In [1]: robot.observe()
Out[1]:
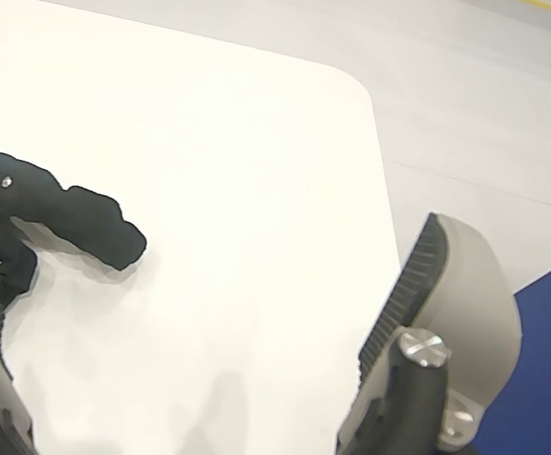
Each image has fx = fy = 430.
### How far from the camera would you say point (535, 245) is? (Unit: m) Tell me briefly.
About 1.49 meters from the camera.

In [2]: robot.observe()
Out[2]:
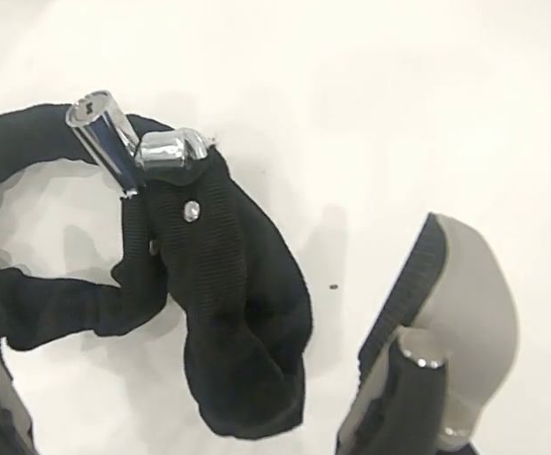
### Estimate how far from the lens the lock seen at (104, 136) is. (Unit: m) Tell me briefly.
The camera is 0.13 meters from the lock seen at (104, 136).

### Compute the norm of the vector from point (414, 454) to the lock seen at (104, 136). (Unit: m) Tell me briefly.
Close to 0.11 meters.

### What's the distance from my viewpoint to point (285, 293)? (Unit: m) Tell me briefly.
Estimated at 0.14 meters.

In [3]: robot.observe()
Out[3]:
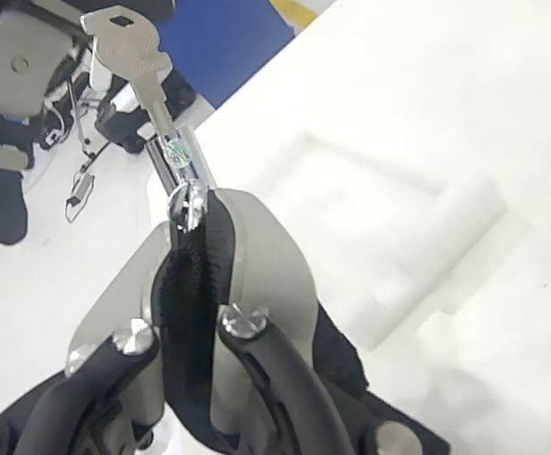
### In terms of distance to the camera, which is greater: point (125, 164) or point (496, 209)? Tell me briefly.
Point (125, 164), by depth.

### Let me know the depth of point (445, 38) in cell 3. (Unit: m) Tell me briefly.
That's 0.53 meters.

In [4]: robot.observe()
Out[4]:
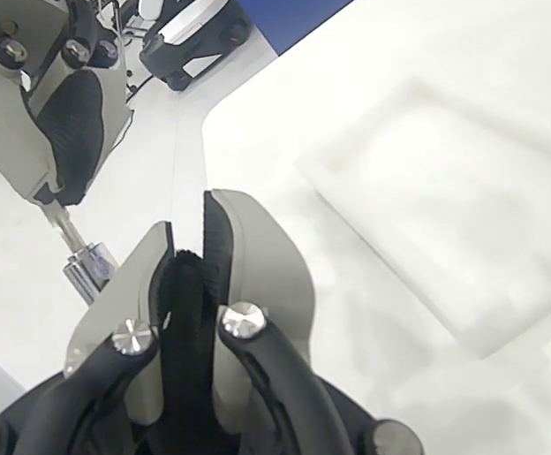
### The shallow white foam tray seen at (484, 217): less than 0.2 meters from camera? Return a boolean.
false

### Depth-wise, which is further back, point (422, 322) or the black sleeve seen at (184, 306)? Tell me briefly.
Point (422, 322) is the more distant one.

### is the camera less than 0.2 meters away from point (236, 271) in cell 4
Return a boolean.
true

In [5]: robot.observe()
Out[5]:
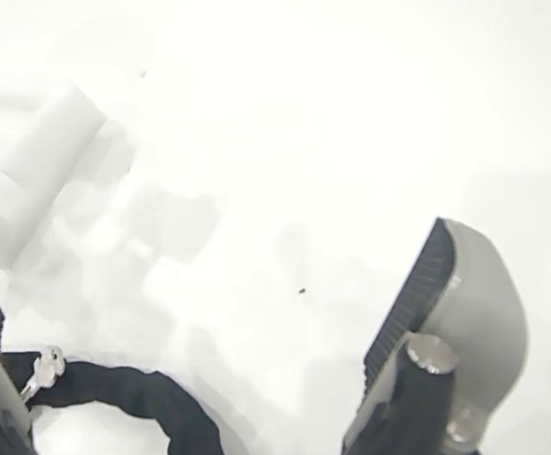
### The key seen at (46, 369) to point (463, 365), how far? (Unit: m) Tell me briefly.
Estimated: 0.23 meters.

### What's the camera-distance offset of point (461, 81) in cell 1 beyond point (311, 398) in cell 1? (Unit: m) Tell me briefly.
Something like 1.75 meters.

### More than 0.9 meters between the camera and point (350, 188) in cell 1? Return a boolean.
false

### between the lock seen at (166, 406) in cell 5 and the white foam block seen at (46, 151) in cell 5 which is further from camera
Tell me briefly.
I'd go with the white foam block.

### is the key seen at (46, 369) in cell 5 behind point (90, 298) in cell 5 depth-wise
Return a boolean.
false

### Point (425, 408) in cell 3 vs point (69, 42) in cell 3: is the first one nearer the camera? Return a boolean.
false

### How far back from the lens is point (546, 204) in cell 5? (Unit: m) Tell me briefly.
Approximately 0.24 meters.

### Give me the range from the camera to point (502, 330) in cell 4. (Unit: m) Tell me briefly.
0.30 meters from the camera.

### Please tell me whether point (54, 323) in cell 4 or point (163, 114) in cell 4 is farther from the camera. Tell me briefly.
It would be point (163, 114) in cell 4.

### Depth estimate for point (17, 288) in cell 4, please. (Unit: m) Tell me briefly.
It's roughly 2.36 meters from the lens.

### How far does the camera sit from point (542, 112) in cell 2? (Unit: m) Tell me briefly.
Somewhere near 0.22 meters.

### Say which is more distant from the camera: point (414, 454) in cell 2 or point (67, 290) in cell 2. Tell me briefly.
Point (67, 290) in cell 2 is further away.

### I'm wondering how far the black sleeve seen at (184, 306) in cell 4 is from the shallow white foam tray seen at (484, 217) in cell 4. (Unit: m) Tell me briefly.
About 0.32 meters.

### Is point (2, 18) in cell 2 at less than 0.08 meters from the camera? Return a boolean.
false

